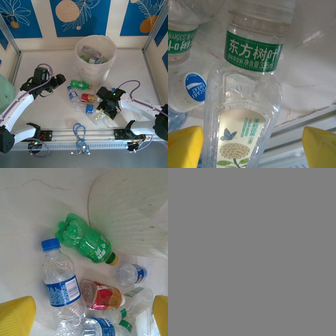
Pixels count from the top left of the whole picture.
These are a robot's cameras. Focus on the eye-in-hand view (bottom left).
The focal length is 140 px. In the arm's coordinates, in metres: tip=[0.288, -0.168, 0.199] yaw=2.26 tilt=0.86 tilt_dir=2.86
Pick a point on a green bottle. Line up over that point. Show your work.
Green bottle: at (84, 242)
Going straight down, the gripper lands at: (18, 273)
Error right in the picture ≈ 0.097 m
Error up in the picture ≈ 0.052 m
Picture right, in the arm's axes = (cos(yaw), sin(yaw)) = (cos(2.26), sin(2.26)) = (-0.636, 0.772)
Picture up, in the arm's axes = (-sin(yaw), cos(yaw)) = (-0.772, -0.636)
Move = error right · picture right + error up · picture up = 0.097 · (-0.636, 0.772) + 0.052 · (-0.772, -0.636) = (-0.102, 0.042) m
Target = tip + move = (0.288, -0.168) + (-0.102, 0.042) = (0.186, -0.126) m
Distance to move = √((-0.102)² + 0.042²) = 0.110 m
Lined up before the move (within 0.02 m)? 0.110 ≥ 0.02, so no
